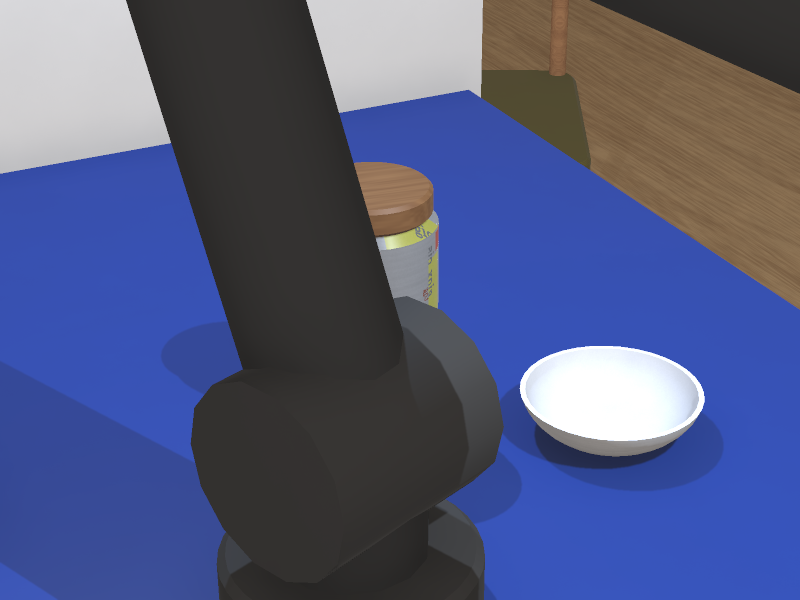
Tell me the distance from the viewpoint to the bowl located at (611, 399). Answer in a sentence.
The camera sees the bowl located at (611, 399) at a depth of 91.1 cm.

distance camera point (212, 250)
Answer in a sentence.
The estimated depth of point (212, 250) from the camera is 67.2 cm.

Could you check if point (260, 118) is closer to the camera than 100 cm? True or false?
true

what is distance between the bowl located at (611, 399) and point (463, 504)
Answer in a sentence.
The segment joining the bowl located at (611, 399) and point (463, 504) has a length of 13.0 cm.

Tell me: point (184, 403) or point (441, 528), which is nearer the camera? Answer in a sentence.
Weighing point (184, 403) against point (441, 528) for camera distance, the nearer is point (441, 528).

